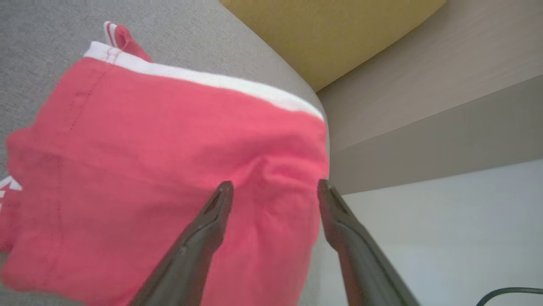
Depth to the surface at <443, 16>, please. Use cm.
36.2 cm.
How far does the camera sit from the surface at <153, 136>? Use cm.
15.3 cm.
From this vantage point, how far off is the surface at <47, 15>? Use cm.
15.7 cm.
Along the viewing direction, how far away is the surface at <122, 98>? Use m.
0.155 m.
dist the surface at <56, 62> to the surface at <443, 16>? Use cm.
56.0 cm.
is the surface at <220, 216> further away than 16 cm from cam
No.
